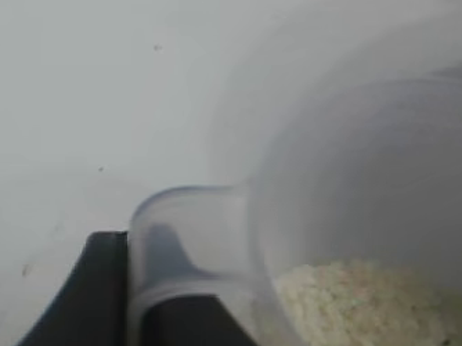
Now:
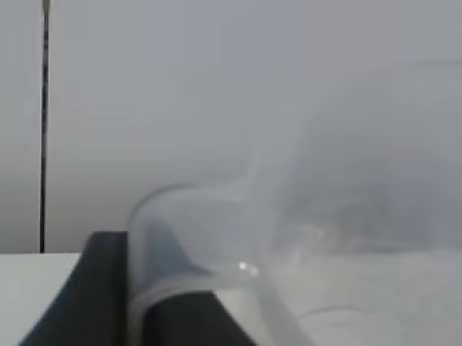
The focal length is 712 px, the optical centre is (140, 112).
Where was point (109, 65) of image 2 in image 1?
out of view
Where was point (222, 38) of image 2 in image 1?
out of view
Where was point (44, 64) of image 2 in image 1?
out of view
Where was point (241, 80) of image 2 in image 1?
out of view
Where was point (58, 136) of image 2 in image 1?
out of view
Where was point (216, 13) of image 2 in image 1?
out of view
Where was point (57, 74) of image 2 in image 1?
out of view
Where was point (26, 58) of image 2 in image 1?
out of view
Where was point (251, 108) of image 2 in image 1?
out of view
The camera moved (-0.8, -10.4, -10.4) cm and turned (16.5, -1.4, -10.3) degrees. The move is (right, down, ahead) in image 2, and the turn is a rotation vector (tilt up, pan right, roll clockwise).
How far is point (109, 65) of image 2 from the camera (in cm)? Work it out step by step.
Same point in image 1: out of view, so can't triangulate
Depth by eye ~ 50.2 cm
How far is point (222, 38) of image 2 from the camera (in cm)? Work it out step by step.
Same point in image 1: out of view, so can't triangulate
Depth by eye ~ 50.8 cm
